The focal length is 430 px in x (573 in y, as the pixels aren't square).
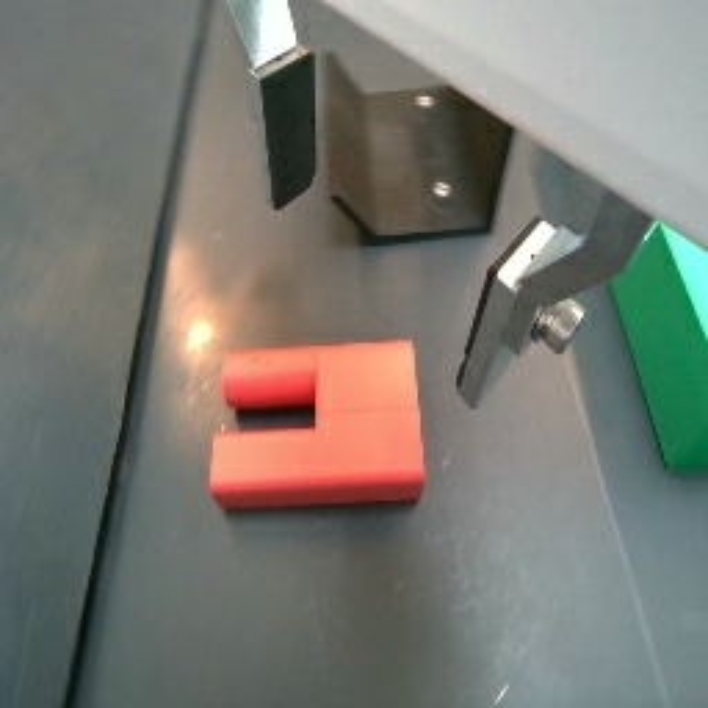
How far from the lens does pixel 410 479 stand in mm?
198

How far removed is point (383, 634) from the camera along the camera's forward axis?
192 millimetres

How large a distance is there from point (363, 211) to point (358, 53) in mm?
169

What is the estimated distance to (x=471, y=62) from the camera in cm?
6.8

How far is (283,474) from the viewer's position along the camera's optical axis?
0.200m

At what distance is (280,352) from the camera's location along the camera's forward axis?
0.229 metres

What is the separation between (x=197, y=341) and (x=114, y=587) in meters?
0.109

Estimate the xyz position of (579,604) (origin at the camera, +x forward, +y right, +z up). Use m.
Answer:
(0.192, 0.105, -0.083)

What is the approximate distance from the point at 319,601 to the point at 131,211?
0.218m

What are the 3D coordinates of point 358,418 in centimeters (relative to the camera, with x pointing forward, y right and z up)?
(21.0, 0.6, -2.2)

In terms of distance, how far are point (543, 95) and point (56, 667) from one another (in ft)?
0.753

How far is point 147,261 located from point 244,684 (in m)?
0.197

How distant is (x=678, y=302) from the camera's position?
20.6 centimetres

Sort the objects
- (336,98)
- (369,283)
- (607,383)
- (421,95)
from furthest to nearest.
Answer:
(421,95), (336,98), (369,283), (607,383)

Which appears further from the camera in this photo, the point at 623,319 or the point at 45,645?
the point at 623,319

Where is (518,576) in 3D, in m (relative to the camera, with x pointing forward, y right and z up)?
(0.199, 0.080, -0.076)

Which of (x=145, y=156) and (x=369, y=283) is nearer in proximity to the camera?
(x=369, y=283)

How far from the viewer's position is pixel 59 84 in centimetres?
27.6

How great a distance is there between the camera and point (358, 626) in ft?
0.636

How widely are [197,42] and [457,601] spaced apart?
0.410m

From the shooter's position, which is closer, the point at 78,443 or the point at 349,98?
the point at 78,443

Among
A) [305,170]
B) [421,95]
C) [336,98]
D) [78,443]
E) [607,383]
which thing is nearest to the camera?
[305,170]

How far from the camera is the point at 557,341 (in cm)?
11.1
